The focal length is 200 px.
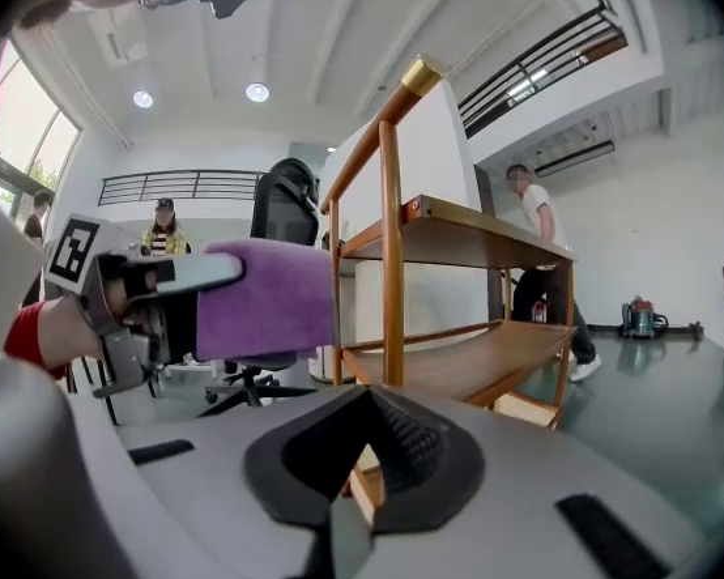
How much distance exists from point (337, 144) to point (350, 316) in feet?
17.171

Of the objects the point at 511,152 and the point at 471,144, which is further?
the point at 471,144

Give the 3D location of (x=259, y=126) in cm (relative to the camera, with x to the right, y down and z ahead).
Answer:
(-263.2, -414.2, 384.4)

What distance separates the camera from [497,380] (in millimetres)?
219

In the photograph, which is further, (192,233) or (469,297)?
(192,233)

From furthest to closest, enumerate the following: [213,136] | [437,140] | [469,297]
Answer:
[213,136], [437,140], [469,297]

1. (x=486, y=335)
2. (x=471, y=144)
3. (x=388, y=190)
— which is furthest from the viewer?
(x=471, y=144)

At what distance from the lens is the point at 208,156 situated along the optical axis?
3.486 meters

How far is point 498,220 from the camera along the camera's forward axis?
191 millimetres

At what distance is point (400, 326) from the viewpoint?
170 millimetres

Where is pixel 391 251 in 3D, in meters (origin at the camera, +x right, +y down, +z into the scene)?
(0.026, -0.033, 0.170)

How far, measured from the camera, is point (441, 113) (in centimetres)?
88.5

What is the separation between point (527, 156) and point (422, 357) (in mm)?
3111

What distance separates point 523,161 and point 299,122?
5176 mm

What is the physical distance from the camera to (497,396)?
19.9cm

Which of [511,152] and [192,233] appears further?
[192,233]

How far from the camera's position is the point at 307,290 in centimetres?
19.6

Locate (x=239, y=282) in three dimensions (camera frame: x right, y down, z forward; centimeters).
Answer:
(-11.2, -0.6, 16.5)

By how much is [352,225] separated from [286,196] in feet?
4.856

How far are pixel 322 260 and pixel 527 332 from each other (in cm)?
61.2

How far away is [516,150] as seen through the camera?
1.679 metres

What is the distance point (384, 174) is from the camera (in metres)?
0.172

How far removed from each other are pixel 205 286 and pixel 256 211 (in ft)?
1.696
